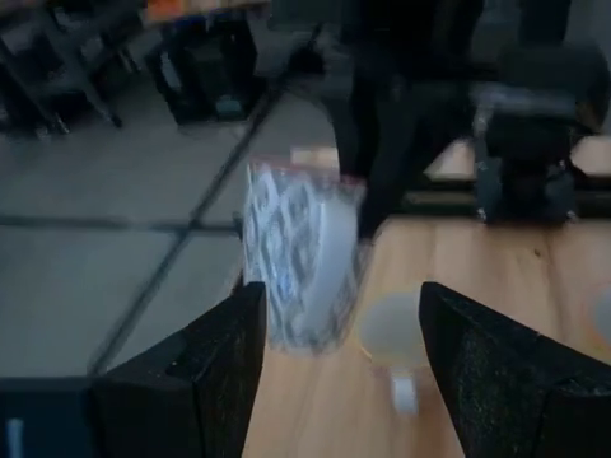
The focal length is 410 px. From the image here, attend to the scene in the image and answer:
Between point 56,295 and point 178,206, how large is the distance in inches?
28.15

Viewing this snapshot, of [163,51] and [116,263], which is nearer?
[116,263]

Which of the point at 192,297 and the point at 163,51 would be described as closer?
the point at 192,297

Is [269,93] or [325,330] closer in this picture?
[325,330]

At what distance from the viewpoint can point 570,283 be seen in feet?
1.551

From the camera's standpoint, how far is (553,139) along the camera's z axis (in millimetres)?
470

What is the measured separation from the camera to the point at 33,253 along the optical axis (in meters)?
2.252

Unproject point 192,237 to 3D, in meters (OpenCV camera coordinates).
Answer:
(-0.547, 0.041, 2.012)

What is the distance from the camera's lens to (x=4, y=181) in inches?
118.96

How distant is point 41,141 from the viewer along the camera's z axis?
3391 millimetres

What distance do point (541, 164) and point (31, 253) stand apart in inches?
98.93

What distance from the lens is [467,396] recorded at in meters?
0.081

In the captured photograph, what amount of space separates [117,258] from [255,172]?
202.2 centimetres

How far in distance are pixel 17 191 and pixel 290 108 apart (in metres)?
1.969

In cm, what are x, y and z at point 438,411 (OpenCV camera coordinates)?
(13.4, 18.5, 41.0)

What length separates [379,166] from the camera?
0.690ft

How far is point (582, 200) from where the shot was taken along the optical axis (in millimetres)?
525

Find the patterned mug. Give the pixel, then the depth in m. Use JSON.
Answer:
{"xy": [301, 256], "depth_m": 0.216}
